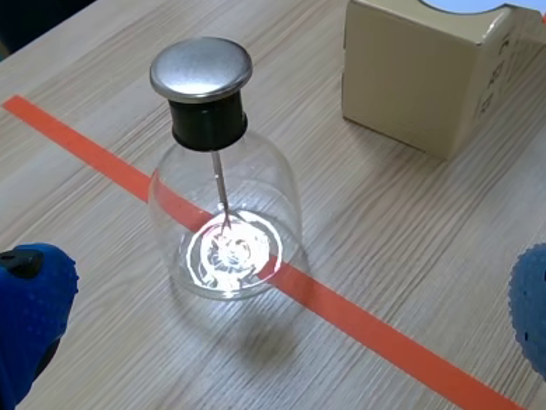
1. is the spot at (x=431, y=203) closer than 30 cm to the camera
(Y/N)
N
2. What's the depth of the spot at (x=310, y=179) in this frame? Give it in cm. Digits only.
42.0
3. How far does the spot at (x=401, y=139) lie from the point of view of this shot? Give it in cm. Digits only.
43.5
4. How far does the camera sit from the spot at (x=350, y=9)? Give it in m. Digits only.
0.386
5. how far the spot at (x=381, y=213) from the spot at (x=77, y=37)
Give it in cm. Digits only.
37.7
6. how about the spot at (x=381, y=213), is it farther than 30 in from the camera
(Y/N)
N
